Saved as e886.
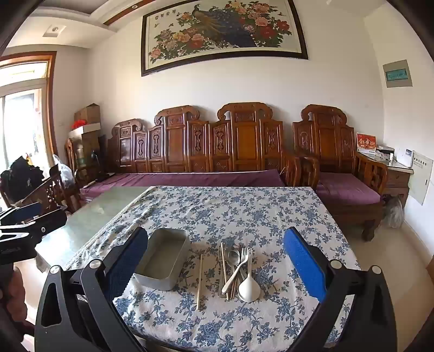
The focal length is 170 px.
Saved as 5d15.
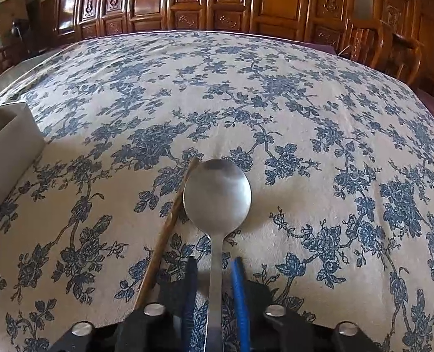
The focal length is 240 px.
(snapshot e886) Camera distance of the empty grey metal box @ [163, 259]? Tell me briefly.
46.6 cm, roughly.
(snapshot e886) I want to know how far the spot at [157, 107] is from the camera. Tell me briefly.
Approximately 164.7 cm.
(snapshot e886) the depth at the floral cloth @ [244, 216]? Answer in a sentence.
The floral cloth @ [244, 216] sits about 66.1 cm away.
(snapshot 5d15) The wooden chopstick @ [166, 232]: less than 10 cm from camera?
no
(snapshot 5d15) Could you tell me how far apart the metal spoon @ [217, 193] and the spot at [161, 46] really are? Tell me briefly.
Best guess: 42.3 cm.
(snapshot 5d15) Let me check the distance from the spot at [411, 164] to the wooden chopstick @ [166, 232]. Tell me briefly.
approx 26.2 cm
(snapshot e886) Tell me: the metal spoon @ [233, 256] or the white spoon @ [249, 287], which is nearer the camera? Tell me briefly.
The white spoon, by the look of it.
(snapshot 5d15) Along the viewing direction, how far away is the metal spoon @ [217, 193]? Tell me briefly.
14.8 cm from the camera.
